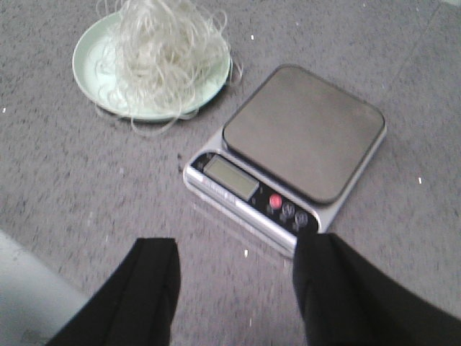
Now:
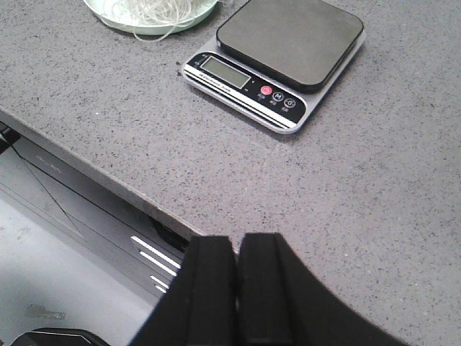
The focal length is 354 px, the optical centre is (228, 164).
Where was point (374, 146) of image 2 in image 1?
[393, 267]
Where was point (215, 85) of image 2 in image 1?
[219, 195]
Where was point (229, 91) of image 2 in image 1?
[234, 203]
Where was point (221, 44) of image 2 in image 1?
[227, 146]
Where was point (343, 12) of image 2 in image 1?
[361, 102]
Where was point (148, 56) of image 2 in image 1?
[146, 147]
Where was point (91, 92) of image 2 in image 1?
[83, 195]
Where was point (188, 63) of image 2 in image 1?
[190, 164]
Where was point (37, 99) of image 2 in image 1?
[23, 204]
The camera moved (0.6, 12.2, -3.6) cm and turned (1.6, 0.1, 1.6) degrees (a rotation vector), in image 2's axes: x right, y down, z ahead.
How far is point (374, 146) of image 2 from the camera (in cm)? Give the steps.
Match in image 1: (393, 267)
Lens distortion: small
Corrected for the turn = (393, 267) rotated by (-1.6, -0.1, -1.6) degrees = (397, 273)
Shift in y = 273 - 146 = 127 px
Pixels from centre = 273 - 164 = 109 px
Depth = (focal length · move down - pixels from centre · move ahead) / shift = (354 · 12.2 - 109 · (-3.6)) / 127 = (4318.8 - (-392.4)) / 127 = 4711.2 / 127 = 37.1 cm
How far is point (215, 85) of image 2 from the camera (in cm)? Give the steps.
Match in image 1: (219, 195)
Lens distortion: small
Corrected for the turn = (219, 195) rotated by (-1.6, -0.1, -1.6) degrees = (219, 205)
Shift in y = 205 - 85 = 120 px
Pixels from centre = 205 - 164 = 41 px
Depth = (focal length · move down - pixels from centre · move ahead) / shift = (354 · 12.2 - 41 · (-3.6)) / 120 = (4318.8 - (-147.6)) / 120 = 4466.4 / 120 = 37.2 cm
